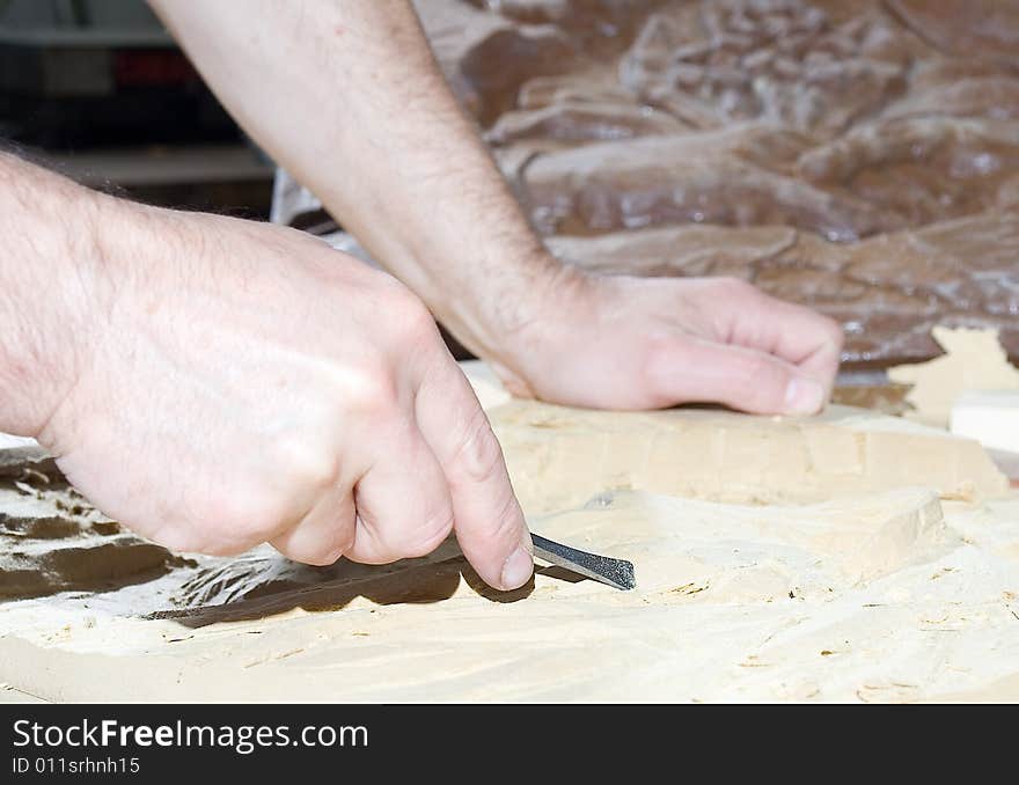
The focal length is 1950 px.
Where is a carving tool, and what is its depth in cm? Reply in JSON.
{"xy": [585, 563], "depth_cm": 56.2}
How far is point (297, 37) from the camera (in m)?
0.72
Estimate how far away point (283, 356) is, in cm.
48.0
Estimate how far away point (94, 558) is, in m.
0.60
